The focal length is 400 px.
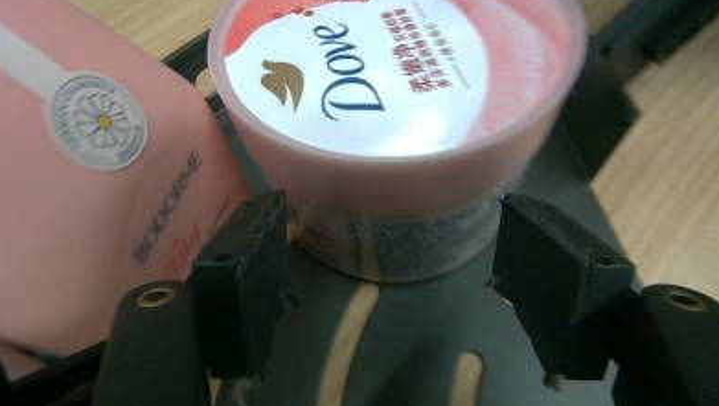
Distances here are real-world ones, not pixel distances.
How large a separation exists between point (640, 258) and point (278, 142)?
13.2cm

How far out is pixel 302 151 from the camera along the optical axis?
0.086 m

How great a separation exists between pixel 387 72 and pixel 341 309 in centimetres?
8.0

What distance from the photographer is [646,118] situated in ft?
0.569

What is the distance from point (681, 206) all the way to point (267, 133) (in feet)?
0.509

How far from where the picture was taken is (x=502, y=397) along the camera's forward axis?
0.386 feet

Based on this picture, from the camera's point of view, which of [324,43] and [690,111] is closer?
[324,43]

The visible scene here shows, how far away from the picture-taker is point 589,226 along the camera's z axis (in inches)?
5.70

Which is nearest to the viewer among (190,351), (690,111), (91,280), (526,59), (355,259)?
(190,351)

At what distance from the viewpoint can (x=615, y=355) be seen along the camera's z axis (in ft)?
0.235

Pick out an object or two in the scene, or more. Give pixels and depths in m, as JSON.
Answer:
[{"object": "pink Dove jar", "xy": [394, 107], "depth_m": 0.089}, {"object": "pink bottle", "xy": [68, 190], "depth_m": 0.068}]

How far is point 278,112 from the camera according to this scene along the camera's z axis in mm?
91

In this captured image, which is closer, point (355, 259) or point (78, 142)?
point (78, 142)

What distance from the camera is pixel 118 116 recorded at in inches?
3.00

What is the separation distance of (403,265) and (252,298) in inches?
2.69

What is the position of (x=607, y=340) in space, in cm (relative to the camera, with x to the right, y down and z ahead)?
(4.5, 2.5, 7.2)

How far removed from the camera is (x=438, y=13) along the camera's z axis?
0.101m

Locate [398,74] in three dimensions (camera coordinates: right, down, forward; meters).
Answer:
(0.009, -0.030, 0.093)
